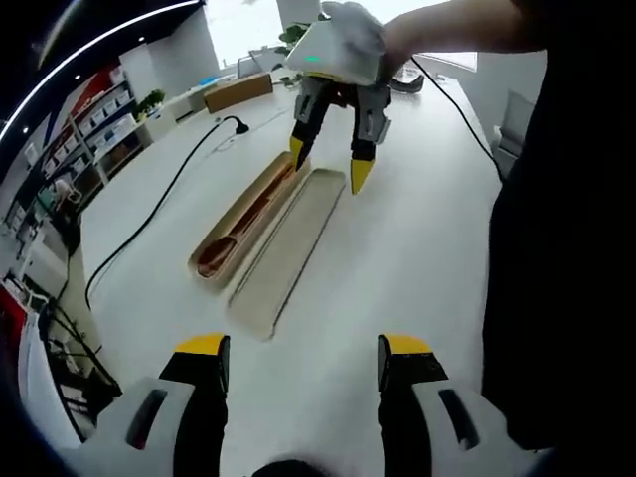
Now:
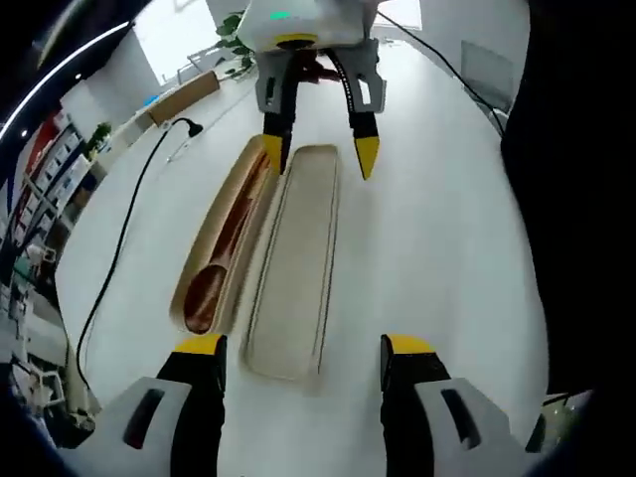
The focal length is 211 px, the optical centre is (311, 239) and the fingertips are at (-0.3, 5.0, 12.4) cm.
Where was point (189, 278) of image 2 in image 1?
[208, 242]
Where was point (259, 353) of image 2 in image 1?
[240, 306]
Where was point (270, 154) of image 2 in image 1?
[293, 164]
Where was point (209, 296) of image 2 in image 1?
[220, 255]
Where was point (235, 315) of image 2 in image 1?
[233, 274]
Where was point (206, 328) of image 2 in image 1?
[211, 273]
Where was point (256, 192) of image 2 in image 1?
[274, 194]
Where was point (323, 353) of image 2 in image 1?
[282, 316]
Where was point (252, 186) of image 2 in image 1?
[273, 190]
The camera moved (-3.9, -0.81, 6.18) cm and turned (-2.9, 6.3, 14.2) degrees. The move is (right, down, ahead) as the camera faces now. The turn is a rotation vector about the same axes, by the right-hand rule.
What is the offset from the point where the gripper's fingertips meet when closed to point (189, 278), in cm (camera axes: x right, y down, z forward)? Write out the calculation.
In image 1: (208, 242)
Lens distortion: too large to triangulate
Depth by eye ~ 15.6 cm
Right of the camera ~ -10.4 cm
Down from the camera ~ 3.3 cm
From the fingertips = (right, down, depth) - fingertips = (-10.4, 3.3, 15.6) - (-0.3, 5.0, 12.4) = (-10.1, -1.7, 3.2) cm
Would closing now pinch that exact spot? no
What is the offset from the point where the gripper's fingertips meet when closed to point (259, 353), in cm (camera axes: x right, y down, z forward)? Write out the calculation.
In image 1: (240, 306)
Lens distortion: too large to triangulate
Depth by eye ~ 13.3 cm
Right of the camera ~ -3.7 cm
Down from the camera ~ 8.2 cm
From the fingertips = (right, down, depth) - fingertips = (-3.7, 8.2, 13.3) - (-0.3, 5.0, 12.4) = (-3.4, 3.2, 0.9) cm
Would closing now pinch that exact spot? no
